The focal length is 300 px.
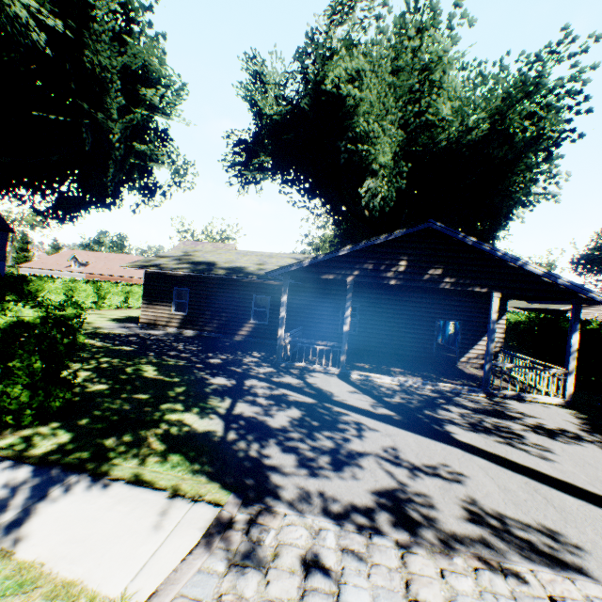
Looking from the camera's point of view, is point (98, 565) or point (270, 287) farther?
point (270, 287)

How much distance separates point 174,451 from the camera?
510 cm

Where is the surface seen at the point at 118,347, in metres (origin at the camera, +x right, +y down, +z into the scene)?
(-7.56, 1.93, 12.50)

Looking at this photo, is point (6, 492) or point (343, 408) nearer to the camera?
point (6, 492)

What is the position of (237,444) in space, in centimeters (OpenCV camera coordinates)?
(-117, 265, 555)

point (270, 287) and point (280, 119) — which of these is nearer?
point (270, 287)

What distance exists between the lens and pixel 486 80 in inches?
631

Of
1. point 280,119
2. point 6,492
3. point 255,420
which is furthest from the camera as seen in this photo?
point 280,119

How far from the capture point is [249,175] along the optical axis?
82.2 feet

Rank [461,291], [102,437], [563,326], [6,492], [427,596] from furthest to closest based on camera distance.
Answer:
[563,326] > [461,291] > [102,437] > [6,492] > [427,596]

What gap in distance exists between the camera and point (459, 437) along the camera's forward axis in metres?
6.77

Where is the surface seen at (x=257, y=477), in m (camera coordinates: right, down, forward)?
(-0.67, 2.71, 4.62)

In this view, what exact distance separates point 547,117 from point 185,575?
67.3ft

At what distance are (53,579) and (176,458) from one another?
88.3 inches

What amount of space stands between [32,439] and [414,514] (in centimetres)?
617

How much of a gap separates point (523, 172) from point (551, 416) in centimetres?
1435

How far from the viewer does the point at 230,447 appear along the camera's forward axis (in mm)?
5430

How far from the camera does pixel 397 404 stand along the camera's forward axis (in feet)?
28.3

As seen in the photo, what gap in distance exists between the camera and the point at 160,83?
20906mm

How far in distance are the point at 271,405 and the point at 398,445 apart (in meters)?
3.13

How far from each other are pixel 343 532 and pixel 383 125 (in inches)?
784

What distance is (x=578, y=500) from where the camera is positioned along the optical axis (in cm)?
480

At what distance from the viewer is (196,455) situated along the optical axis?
5.05 metres
